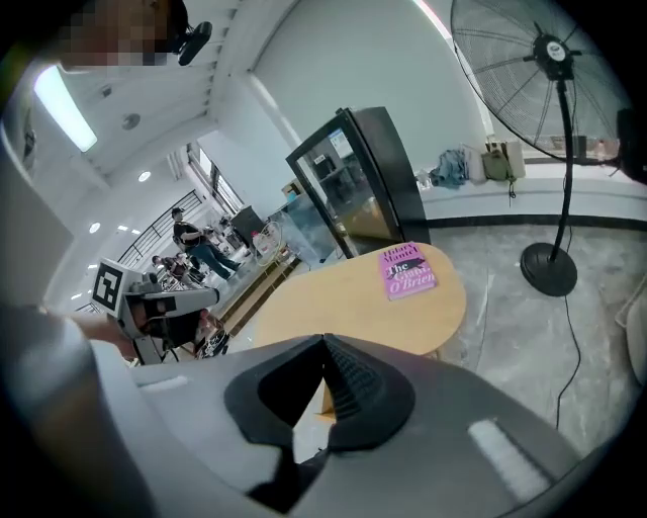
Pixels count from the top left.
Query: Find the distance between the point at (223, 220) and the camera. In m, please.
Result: 3.40 m
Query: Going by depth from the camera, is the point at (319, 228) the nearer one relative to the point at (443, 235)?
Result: No
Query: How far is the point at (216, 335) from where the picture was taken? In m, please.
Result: 1.73 m
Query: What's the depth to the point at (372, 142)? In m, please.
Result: 0.50 m
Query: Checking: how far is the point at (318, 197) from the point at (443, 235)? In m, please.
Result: 1.14 m
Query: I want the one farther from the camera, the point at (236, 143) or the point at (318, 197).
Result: The point at (236, 143)
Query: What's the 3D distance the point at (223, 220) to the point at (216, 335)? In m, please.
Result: 2.84 m
